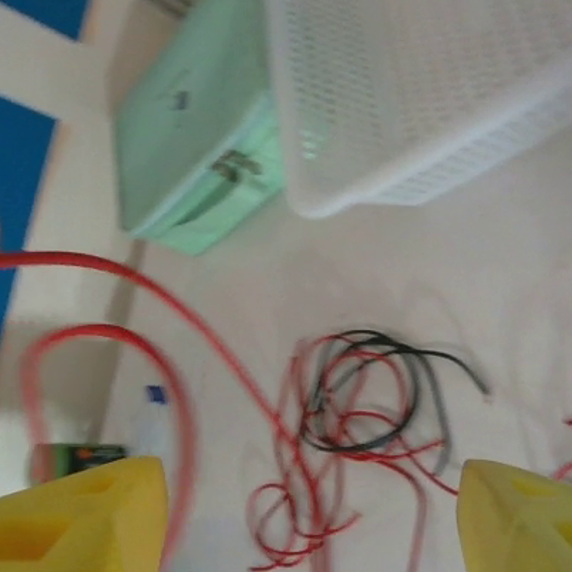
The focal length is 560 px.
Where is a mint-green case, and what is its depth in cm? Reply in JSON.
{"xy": [198, 128], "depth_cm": 53.9}
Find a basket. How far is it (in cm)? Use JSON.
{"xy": [429, 60], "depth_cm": 45.5}
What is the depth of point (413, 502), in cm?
38.3
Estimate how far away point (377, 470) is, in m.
0.410
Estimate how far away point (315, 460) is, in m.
0.455
